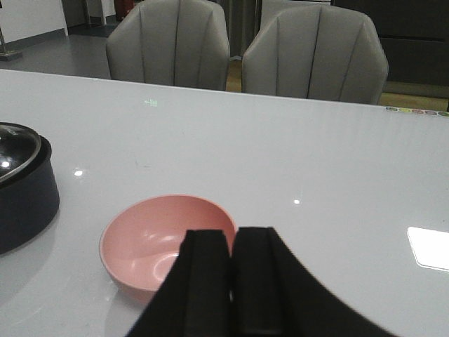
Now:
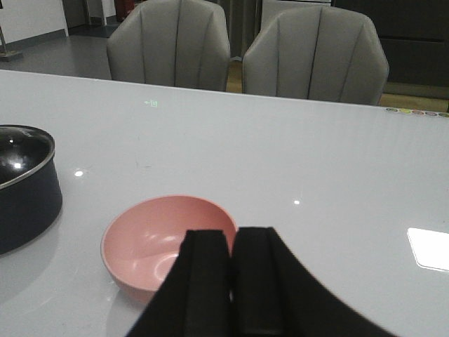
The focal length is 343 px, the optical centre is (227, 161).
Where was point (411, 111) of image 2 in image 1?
[411, 110]
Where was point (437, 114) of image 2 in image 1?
[437, 113]
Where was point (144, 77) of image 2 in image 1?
[144, 76]
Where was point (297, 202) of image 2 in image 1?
[297, 201]
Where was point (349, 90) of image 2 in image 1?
[349, 90]
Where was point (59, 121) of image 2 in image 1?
[58, 120]
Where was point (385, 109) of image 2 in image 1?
[385, 108]
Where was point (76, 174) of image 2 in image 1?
[75, 174]
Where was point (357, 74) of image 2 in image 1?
[357, 73]
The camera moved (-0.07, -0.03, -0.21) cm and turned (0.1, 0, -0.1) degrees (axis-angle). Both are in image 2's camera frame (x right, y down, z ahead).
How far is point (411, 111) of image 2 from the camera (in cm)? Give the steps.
Same point in image 1: (411, 110)
Lens distortion: small
Without the rotation = (411, 110) rotated by (-0.1, 0, 0.1) degrees = (411, 111)
Shift in x = 411 - 411 = 0 px, too small to triangulate
Estimated depth: about 80.0 cm
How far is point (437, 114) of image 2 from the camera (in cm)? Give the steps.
Same point in image 1: (437, 113)
Lens distortion: small
Without the rotation = (437, 113) rotated by (-0.1, 0, 0.1) degrees = (437, 114)
Shift in x = 437 - 437 = 0 px, too small to triangulate
Estimated depth: about 79.1 cm
